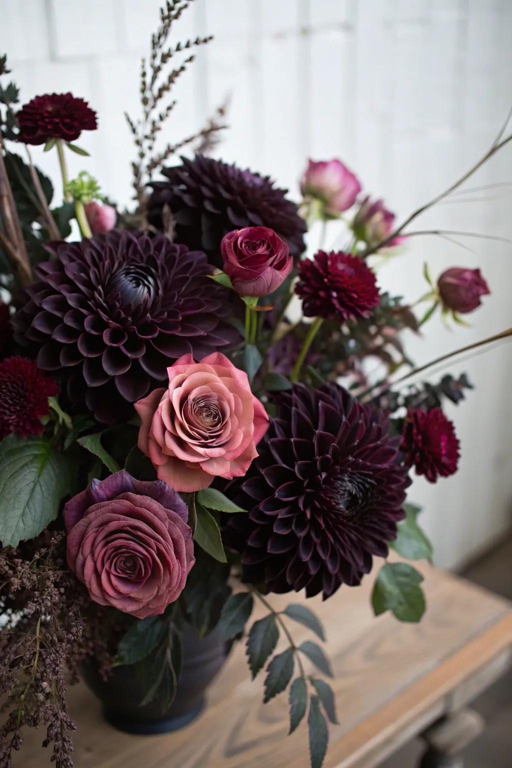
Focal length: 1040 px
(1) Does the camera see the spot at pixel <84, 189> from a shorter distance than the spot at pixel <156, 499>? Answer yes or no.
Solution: no
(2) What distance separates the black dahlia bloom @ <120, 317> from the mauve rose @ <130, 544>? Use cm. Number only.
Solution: 14.3
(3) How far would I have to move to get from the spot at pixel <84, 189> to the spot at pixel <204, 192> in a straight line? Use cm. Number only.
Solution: 8.8
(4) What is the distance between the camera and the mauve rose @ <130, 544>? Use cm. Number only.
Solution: 60.8
